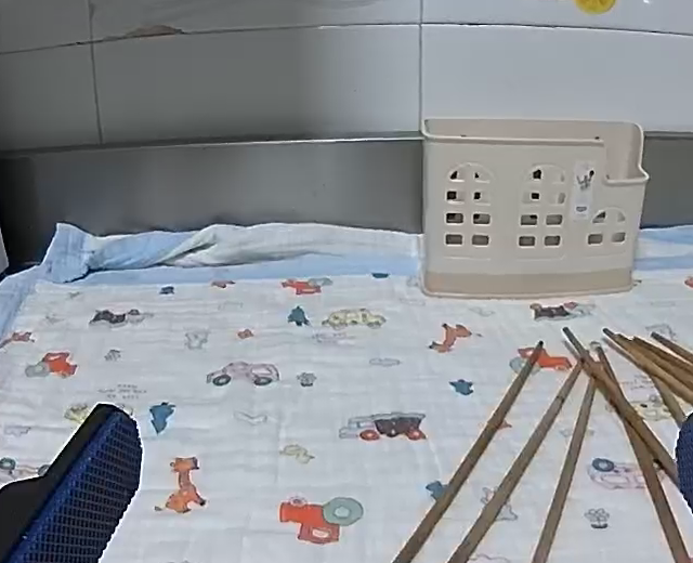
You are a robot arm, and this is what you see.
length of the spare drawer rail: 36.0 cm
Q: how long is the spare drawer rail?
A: the spare drawer rail is 36.0 cm long.
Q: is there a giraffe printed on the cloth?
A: yes, there's an orange giraffe on it.
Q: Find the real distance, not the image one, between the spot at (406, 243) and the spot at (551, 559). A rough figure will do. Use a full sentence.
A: A straight line from the spot at (406, 243) to the spot at (551, 559) would be 15 in long.
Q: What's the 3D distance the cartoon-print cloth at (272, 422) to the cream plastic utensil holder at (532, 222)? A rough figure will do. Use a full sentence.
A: The segment joining the cartoon-print cloth at (272, 422) and the cream plastic utensil holder at (532, 222) has a length of 11 in.
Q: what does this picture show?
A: it shows a cream plastic holder and some loose brown sticks that look like chopsticks on a cartoon-print cloth in front of a tiled wall.
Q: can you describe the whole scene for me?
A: a white cloth printed with cartoon vehicles and animals is spread over a surface, with a cream plastic holder standing at the back and a bunch of thin brown sticks scattered on the right. behind it there's a grey strip and a white tiled wall. dark blue textured gripper fingers poke in at the left and right edges.
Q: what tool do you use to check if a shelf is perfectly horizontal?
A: a spirit level
